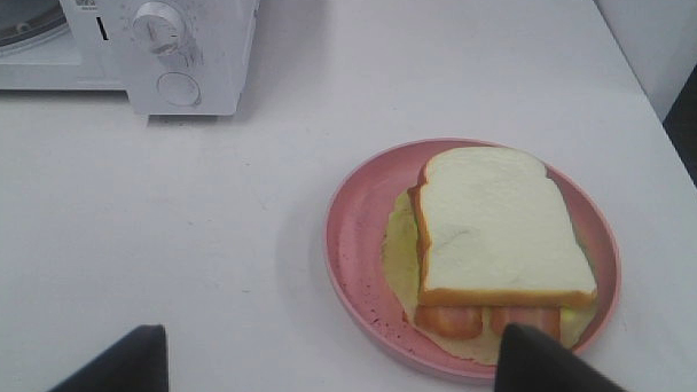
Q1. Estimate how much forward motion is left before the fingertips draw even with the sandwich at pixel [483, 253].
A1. 9.4 inches

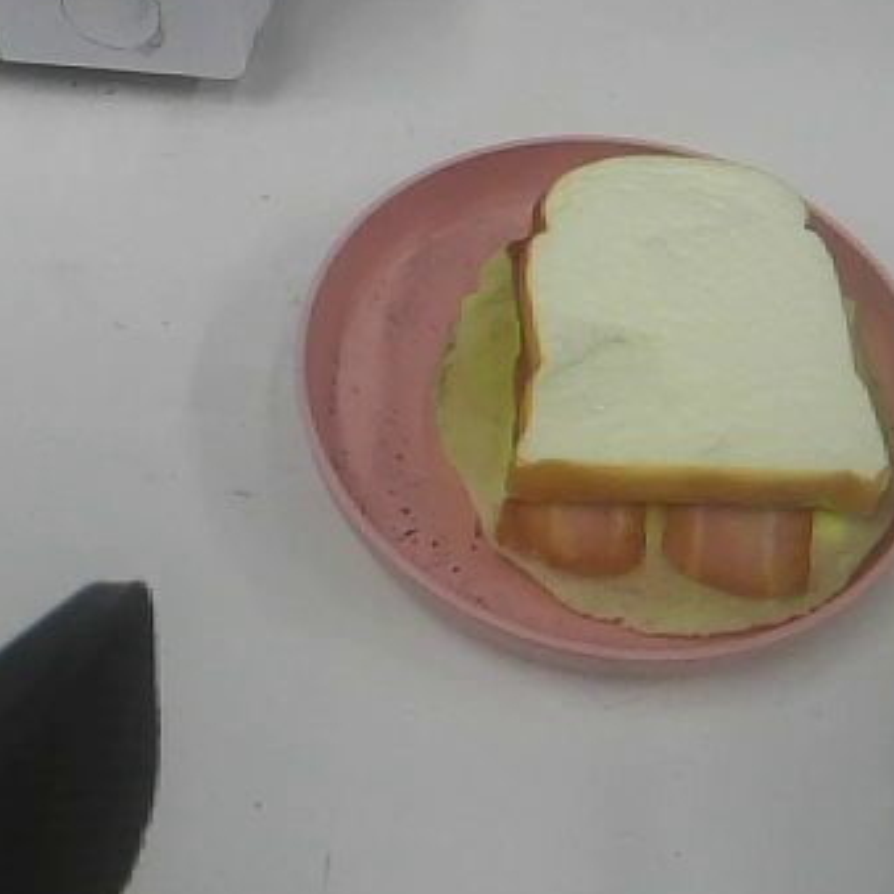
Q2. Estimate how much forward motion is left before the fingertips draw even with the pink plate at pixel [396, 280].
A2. 13.2 inches

